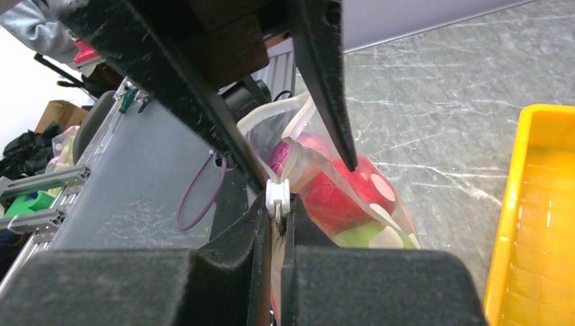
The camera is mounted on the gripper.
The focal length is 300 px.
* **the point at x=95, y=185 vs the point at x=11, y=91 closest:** point at x=95, y=185
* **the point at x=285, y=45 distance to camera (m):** 0.73
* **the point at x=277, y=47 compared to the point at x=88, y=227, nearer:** point at x=88, y=227
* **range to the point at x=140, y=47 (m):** 0.10
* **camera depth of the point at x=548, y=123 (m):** 0.35
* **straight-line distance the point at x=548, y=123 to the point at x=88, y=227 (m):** 0.77
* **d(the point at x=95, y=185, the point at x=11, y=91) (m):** 2.30
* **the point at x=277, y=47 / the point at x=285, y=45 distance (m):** 0.02
